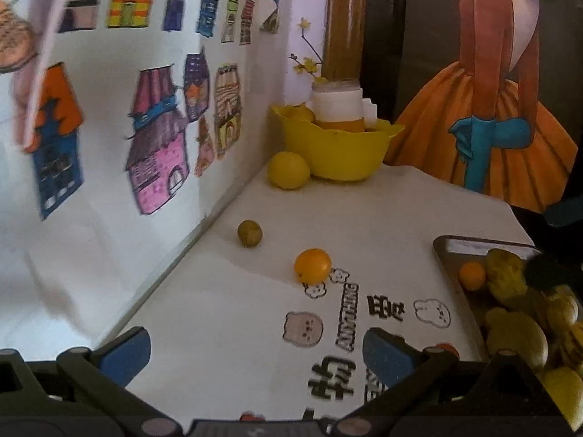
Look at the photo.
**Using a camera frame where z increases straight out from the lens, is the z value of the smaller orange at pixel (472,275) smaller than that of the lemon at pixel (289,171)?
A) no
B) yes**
B

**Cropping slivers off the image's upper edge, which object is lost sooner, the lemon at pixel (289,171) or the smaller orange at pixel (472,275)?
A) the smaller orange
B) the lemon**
B

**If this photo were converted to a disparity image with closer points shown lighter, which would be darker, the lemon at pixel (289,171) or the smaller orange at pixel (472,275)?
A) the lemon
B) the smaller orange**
A

